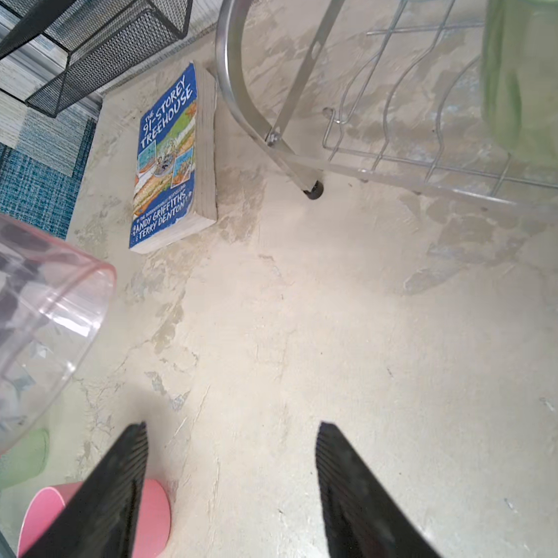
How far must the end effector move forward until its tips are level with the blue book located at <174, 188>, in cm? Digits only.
31.5

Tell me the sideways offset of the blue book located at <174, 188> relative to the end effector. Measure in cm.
left 6.0

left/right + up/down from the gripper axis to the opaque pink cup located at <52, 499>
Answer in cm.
left 14.6 and down 20.6

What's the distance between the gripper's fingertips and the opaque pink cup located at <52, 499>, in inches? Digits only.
10.8

